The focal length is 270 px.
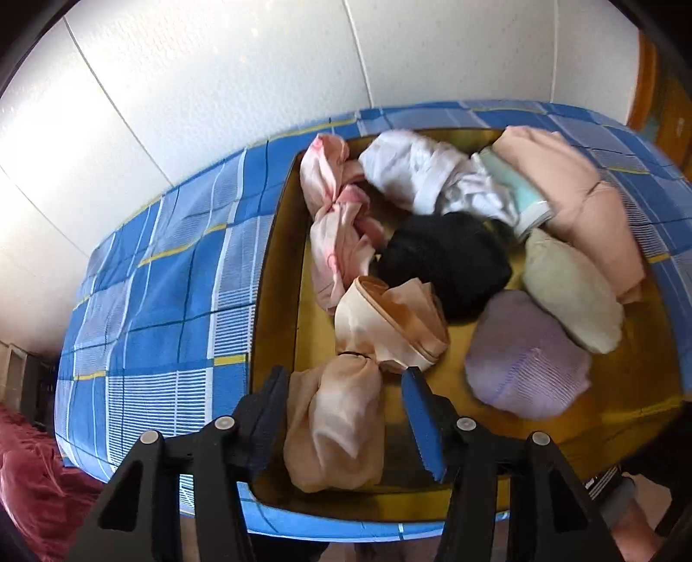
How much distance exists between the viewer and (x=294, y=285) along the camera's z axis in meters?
0.198

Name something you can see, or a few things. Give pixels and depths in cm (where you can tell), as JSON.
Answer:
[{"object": "pale green pouch", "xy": [570, 294], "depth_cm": 11.2}, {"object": "yellow-lined tray", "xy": [281, 277], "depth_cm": 18.5}, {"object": "lilac pouch", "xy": [523, 355]}, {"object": "blue checked sheet", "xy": [164, 277], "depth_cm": 27.5}]

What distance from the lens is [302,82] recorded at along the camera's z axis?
0.315 meters

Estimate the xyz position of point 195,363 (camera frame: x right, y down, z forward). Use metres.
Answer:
(-0.133, 0.059, 0.206)

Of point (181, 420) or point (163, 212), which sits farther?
point (163, 212)

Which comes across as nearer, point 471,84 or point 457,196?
point 457,196

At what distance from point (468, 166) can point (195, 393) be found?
0.286m

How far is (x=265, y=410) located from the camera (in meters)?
0.082

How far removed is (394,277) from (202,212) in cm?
29.1

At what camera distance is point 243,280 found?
0.776ft

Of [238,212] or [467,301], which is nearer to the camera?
[467,301]

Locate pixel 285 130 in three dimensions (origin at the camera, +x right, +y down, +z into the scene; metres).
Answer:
(-0.098, -0.281, 0.375)

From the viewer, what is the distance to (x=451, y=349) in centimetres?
16.0

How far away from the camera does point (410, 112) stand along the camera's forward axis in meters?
0.324

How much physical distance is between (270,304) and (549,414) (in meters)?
0.185

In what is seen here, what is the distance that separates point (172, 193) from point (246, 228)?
26.9 cm

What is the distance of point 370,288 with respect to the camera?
145 mm

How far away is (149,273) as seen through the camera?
0.291 meters
